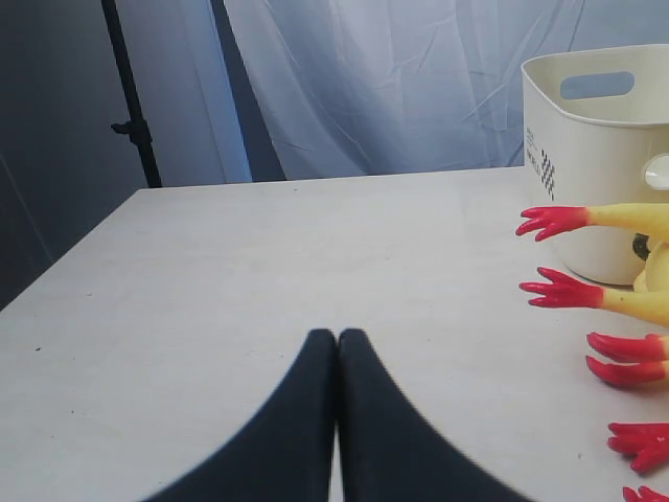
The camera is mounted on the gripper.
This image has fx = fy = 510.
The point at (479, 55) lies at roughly 73.1 centimeters from the camera.
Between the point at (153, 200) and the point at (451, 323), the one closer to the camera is the point at (451, 323).
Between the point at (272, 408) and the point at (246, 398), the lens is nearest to the point at (272, 408).
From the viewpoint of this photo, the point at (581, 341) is 37.6 centimeters away.
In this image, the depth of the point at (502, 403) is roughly 33.7 centimeters.
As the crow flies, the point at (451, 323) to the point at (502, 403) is 8.2 centimeters.
